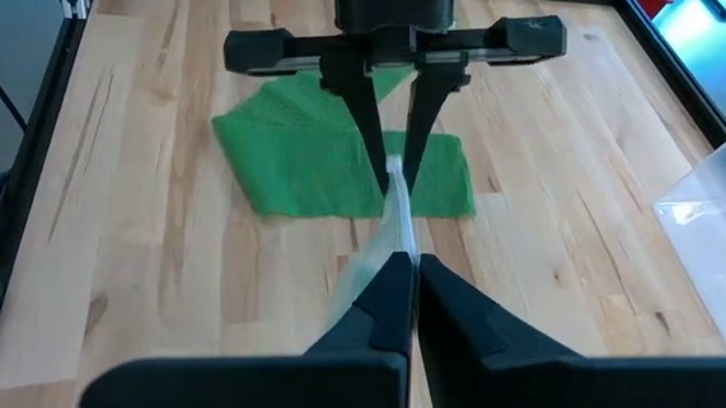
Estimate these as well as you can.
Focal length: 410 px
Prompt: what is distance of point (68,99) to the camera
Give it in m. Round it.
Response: 0.38 metres

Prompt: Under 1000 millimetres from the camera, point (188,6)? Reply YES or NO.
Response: YES

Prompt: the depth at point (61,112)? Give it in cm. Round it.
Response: 37 centimetres

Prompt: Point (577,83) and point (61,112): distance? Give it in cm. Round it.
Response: 57 centimetres

